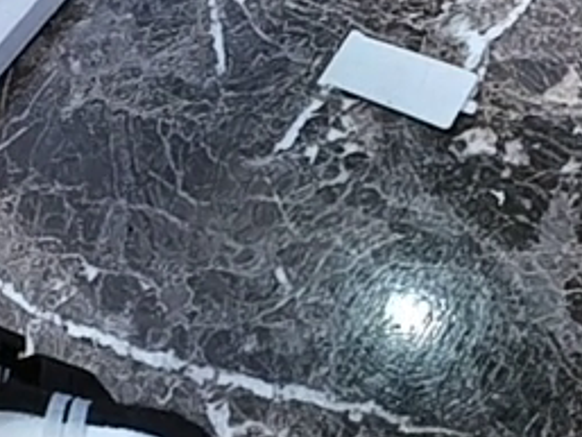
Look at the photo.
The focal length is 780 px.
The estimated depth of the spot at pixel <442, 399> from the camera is 9 inches.
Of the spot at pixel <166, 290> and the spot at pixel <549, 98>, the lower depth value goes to the spot at pixel <549, 98>.
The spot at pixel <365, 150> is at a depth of 11 inches.
